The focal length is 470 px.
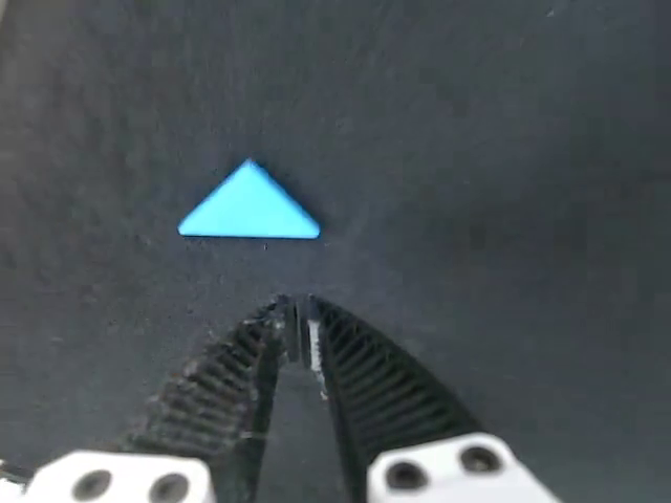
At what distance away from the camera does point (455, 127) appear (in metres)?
0.167

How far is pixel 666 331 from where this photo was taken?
202 mm

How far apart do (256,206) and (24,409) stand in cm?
13.2

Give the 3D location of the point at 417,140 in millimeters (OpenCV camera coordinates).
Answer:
(31, -36, 168)

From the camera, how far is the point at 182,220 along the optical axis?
172mm

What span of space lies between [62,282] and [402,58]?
0.478ft

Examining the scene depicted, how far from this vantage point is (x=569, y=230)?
0.183 metres

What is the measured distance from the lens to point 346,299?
18.7 centimetres

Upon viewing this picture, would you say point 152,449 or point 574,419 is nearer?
point 152,449

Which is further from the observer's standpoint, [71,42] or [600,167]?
[600,167]

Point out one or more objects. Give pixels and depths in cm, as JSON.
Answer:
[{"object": "light blue triangle", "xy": [251, 204], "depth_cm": 16.3}]

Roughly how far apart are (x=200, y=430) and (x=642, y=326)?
0.631ft

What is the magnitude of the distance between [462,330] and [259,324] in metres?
0.110

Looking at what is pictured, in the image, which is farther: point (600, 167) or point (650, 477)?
point (650, 477)

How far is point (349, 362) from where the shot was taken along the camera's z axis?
104mm

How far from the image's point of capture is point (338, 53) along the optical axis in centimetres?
15.7

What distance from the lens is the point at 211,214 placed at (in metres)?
0.164

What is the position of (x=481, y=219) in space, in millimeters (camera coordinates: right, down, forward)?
(57, -9, 179)
